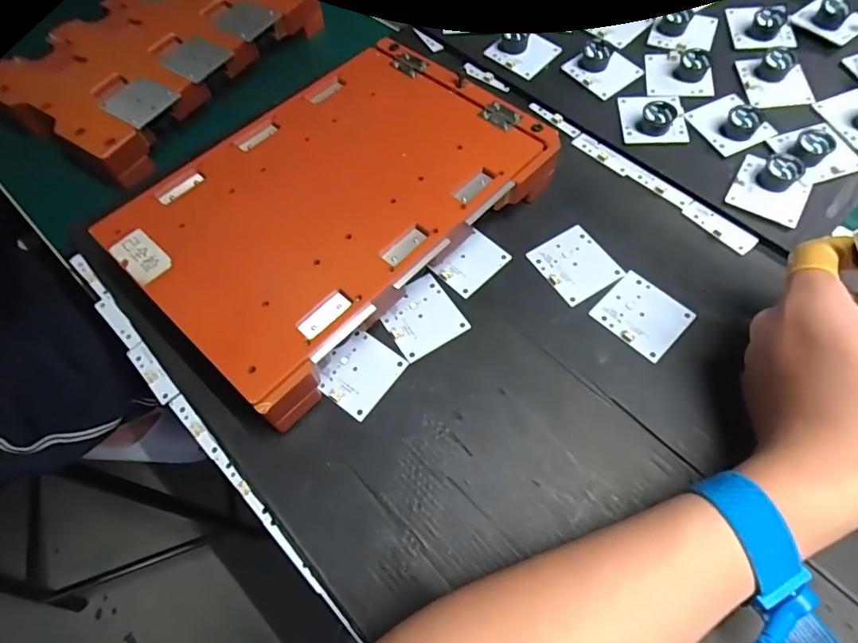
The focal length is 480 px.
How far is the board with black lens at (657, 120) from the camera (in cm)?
34.9
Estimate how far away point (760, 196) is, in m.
0.301
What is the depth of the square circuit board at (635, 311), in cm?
29.1
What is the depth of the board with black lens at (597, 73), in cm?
37.4
